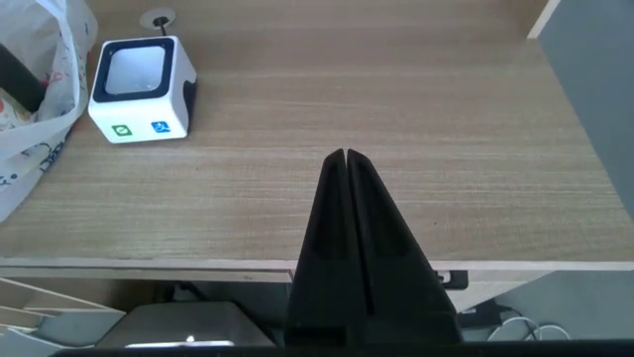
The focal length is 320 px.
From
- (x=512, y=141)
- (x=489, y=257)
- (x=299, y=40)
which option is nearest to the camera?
(x=489, y=257)

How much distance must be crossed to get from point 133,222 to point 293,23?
15.23 inches

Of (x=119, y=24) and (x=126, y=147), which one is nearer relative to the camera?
(x=126, y=147)

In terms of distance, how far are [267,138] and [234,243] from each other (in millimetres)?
134

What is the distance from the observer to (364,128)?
40.3cm

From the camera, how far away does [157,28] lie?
502 mm

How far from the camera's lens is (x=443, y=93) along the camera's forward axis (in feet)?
1.433

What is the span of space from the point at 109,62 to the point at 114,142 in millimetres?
89

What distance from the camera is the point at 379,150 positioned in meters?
0.386

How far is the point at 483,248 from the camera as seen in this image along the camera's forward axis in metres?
0.316

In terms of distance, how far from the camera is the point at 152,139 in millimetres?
373

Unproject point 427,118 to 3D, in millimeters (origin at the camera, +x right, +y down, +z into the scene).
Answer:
(141, -75, 412)

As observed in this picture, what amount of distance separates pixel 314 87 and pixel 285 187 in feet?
0.534

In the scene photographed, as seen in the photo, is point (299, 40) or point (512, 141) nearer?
point (512, 141)

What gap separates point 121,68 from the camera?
0.360m

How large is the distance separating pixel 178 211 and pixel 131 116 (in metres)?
0.118

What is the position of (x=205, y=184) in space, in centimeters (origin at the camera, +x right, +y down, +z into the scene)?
(-11.9, 0.8, 34.7)

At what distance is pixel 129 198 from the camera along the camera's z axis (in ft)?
1.095

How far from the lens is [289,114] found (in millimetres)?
410

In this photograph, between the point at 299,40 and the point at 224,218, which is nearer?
the point at 224,218

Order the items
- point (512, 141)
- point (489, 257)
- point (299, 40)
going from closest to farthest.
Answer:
point (489, 257) → point (512, 141) → point (299, 40)

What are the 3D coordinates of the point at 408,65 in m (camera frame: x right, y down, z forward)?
(0.133, -0.162, 0.468)

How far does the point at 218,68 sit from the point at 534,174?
0.422m
